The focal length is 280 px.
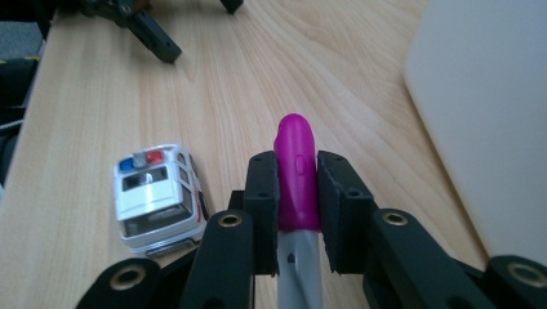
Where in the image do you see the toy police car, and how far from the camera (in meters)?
(158,193), 0.127 meters

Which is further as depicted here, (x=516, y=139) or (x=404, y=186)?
(x=404, y=186)

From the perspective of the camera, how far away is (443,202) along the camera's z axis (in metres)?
0.166

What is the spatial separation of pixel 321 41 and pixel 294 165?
194mm

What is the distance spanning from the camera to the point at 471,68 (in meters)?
0.139

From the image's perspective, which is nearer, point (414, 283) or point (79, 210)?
point (414, 283)

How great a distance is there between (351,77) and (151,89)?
0.162 meters

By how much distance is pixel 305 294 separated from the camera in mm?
81

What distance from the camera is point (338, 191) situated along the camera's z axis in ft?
0.247

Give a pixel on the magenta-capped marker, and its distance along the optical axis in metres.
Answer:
[297, 174], 0.100 metres

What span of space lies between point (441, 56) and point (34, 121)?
0.278m

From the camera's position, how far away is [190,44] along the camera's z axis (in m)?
0.258

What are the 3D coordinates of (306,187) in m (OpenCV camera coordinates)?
(0.011, 0.011, 0.095)

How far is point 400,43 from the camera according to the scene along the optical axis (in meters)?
0.258

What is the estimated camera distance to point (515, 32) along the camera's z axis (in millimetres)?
111

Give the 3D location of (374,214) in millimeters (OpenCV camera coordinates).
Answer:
(26, 15, 70)

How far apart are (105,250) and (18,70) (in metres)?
1.436

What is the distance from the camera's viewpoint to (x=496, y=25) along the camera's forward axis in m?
0.121

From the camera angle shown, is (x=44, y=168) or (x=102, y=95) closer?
(x=44, y=168)
